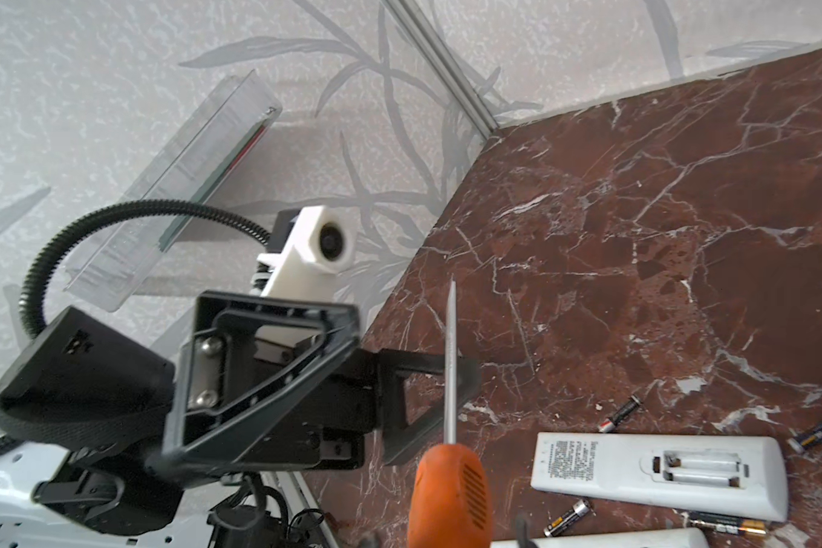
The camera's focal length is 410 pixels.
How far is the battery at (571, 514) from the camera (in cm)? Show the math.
Actual size ≈ 4.5 cm
Endpoints: (545, 536), (588, 502)
Apparent size = √((588 - 545)² + (536 - 502)²) = 55 px
Depth = focal length × actual size / apparent size = 410 × 4.5 / 55 = 33.5 cm
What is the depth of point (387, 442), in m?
0.248
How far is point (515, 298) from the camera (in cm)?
53.9
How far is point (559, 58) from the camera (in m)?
0.661
